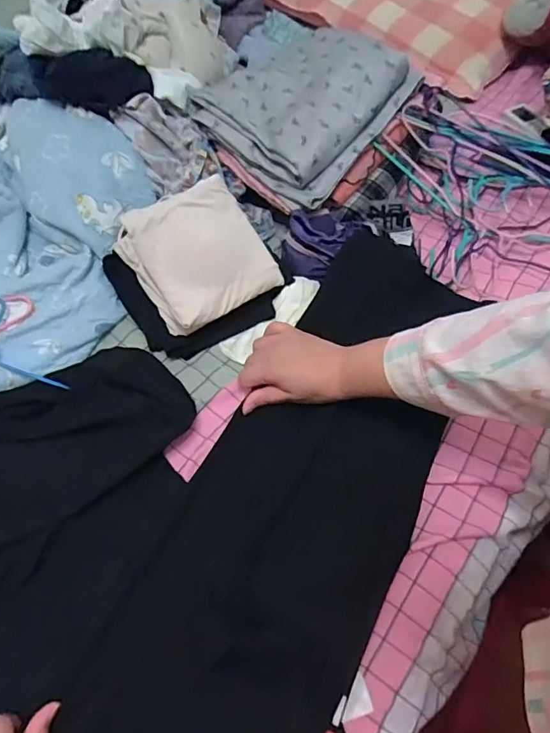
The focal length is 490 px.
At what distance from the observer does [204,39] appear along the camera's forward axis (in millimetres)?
735

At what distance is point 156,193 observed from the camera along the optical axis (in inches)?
27.52

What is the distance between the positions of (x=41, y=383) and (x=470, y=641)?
0.531 metres

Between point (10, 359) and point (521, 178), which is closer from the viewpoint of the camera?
point (10, 359)

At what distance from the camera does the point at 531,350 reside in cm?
35.5

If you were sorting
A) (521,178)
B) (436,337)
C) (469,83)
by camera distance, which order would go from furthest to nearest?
(469,83)
(521,178)
(436,337)

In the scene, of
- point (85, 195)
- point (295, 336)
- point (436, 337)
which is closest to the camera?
point (436, 337)

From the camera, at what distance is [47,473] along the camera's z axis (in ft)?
1.657

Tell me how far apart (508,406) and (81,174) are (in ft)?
1.938

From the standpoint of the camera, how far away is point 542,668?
435mm

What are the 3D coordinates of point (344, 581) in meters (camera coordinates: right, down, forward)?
(0.068, 0.211, 0.478)

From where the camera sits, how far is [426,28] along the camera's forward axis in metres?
0.915

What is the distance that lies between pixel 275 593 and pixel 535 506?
0.294 meters

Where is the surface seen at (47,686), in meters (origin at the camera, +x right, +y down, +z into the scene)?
(-0.187, 0.264, 0.402)

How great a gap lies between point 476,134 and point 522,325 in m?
0.499

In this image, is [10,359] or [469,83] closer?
[10,359]

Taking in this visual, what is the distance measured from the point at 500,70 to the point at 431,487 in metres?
0.825

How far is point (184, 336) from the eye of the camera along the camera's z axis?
0.615 m

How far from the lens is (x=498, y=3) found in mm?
912

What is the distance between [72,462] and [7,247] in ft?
1.123

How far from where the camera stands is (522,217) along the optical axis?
2.359 feet

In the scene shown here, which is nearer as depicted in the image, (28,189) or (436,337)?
(436,337)

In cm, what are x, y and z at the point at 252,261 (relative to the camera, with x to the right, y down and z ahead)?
(-2.9, -13.5, 63.4)
